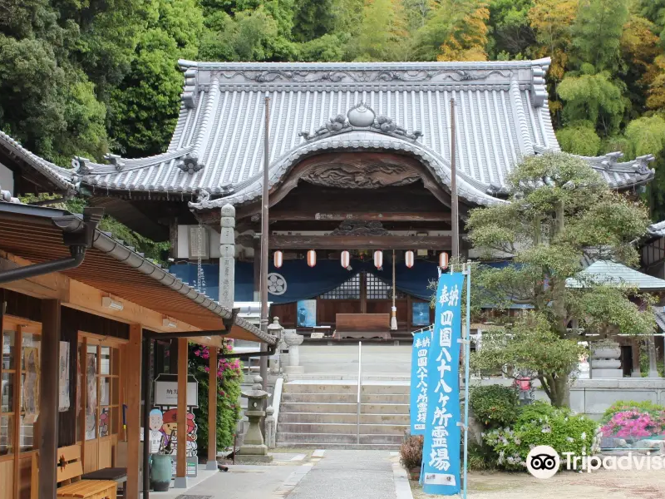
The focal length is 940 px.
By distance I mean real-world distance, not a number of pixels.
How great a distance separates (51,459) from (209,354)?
7849 millimetres

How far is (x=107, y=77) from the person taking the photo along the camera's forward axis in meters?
31.4

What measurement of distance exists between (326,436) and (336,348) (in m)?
5.39

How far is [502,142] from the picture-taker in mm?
28199

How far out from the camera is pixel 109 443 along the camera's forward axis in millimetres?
12013

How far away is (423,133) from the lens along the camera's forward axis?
28559mm

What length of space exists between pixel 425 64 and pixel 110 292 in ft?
78.7

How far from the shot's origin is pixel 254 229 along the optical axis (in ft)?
82.4

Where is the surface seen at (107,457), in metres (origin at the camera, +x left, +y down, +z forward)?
(2.86, 2.63, 11.95)

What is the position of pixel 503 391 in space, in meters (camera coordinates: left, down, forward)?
(-2.56, 2.13, 14.07)

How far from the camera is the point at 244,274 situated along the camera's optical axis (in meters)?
26.3

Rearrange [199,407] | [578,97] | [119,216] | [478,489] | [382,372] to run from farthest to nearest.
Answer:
1. [578,97]
2. [119,216]
3. [382,372]
4. [199,407]
5. [478,489]

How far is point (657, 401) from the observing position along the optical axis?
1869 cm

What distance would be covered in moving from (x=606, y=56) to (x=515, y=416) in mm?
26858

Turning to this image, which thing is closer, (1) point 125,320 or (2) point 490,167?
(1) point 125,320

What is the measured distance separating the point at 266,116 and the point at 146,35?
1594 cm

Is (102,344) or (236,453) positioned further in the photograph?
(236,453)

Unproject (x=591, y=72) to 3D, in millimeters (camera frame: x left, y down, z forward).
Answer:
(-10201, -6959, 36929)

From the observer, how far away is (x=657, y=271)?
98.0ft

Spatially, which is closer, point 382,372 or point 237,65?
point 382,372

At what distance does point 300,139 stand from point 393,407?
37.2ft

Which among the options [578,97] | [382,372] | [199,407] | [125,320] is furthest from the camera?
[578,97]

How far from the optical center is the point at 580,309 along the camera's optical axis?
13.9 metres
